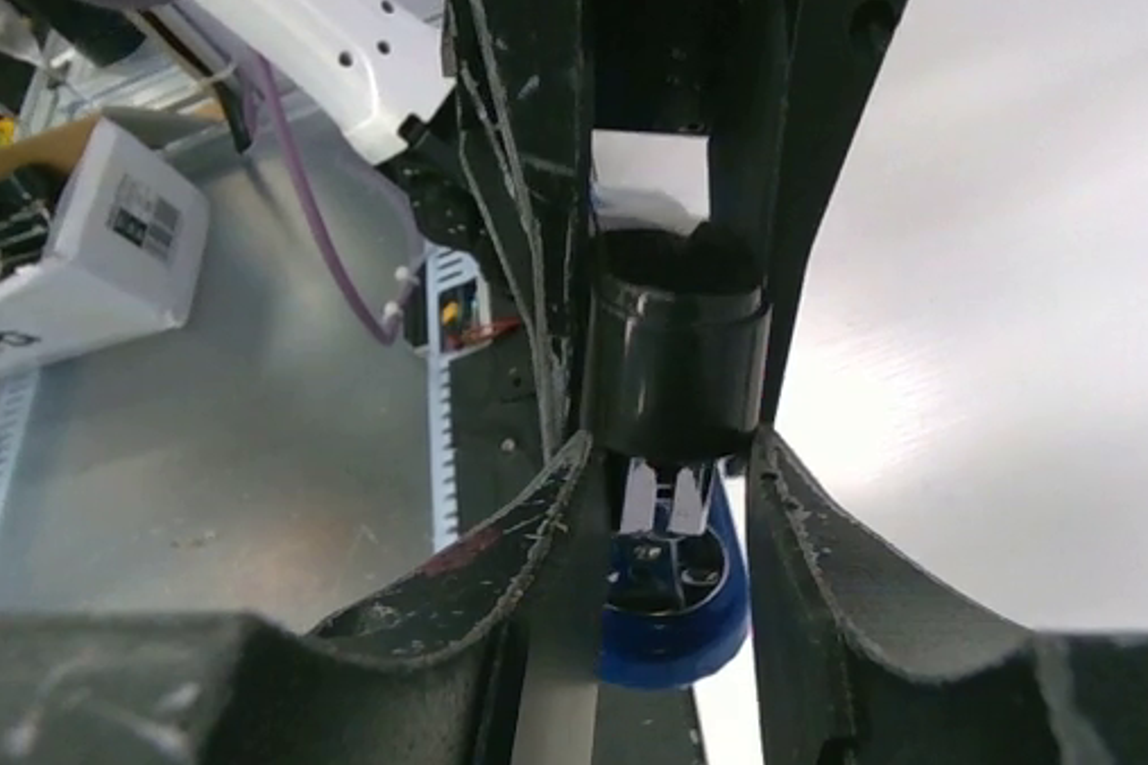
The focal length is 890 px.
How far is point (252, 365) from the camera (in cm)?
61.4
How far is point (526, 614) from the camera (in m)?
0.076
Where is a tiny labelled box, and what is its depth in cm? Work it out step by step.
Location: (109, 270)
Endpoints: (93, 116), (93, 349)
Span in pixels = 349 - 116 = 233 px
True span ≈ 17.1 cm
Distance from the camera = focal length * true span / span in pixels = 890 * 17.1 / 233 = 65.3 cm
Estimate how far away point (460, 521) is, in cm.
49.5
